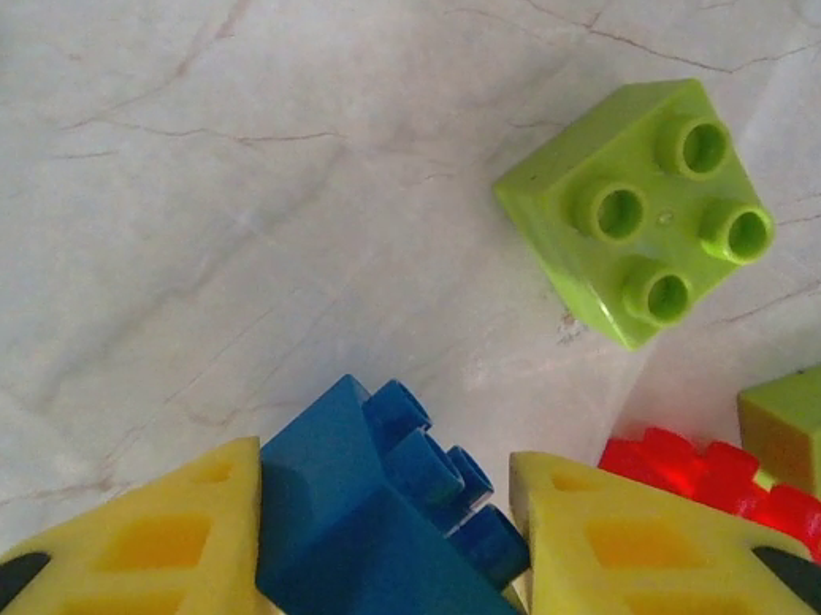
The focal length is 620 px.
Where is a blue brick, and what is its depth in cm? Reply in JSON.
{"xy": [376, 539], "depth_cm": 7.2}
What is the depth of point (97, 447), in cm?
10.4
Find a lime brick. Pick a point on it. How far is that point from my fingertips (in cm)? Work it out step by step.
Where the fingertips would meet: pixel (398, 484), depth ≈ 9.3 cm
Lime brick: pixel (636, 208), depth ≈ 9.1 cm
Forward = object depth - fingertip depth = 9.1 - 9.3 = -0.2 cm
Right of the fingertips ≈ 3.5 cm
Down from the fingertips ≈ -4.1 cm
Distance = sqrt(forward^2 + right^2 + down^2) = sqrt((-0.2)^2 + 3.5^2 + (-4.1)^2) = 5.4 cm
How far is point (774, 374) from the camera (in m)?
0.132
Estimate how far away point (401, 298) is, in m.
0.110
